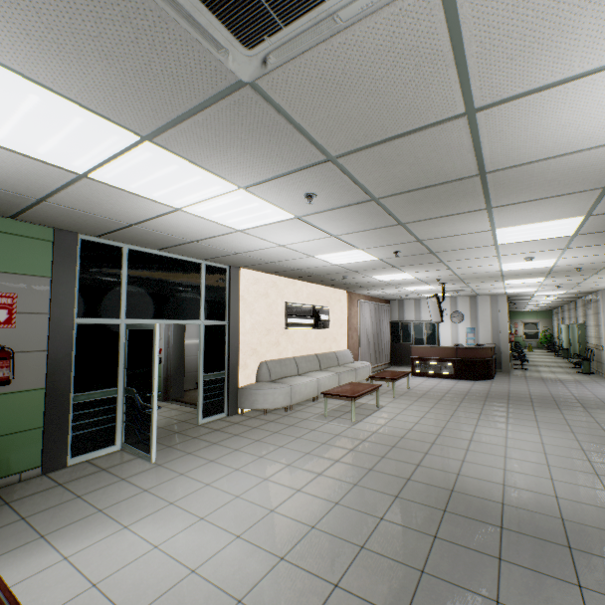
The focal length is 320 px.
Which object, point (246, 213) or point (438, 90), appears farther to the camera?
point (246, 213)

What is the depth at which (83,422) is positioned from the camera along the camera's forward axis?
4562mm

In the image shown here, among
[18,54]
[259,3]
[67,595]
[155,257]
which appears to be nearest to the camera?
[259,3]

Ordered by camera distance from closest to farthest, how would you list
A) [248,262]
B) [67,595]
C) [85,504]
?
1. [67,595]
2. [85,504]
3. [248,262]

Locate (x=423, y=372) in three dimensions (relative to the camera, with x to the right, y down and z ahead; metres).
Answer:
(4.58, 2.67, 12.18)

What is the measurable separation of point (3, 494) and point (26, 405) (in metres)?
0.99

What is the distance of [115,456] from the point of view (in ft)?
15.4

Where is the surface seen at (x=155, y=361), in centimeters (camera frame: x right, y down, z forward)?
(-213, 86, 455)

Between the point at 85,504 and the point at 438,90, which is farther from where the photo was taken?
the point at 85,504

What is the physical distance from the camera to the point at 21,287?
4027mm

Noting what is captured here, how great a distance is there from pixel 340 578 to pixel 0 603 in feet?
6.88

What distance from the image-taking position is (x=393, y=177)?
9.71 feet

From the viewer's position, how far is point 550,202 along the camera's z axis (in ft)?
11.8

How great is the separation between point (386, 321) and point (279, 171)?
44.4 feet

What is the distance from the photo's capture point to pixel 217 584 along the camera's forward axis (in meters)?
2.35

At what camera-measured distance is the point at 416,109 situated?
204 cm

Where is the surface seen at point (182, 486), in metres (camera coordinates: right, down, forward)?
(-1.46, 2.23, 3.82)

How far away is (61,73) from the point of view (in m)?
1.70

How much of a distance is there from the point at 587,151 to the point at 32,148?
4321 millimetres

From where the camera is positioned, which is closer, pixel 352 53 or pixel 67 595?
pixel 352 53

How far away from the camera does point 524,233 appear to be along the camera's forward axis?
4765 millimetres

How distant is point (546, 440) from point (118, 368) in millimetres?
7190

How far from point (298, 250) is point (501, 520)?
4.49 m
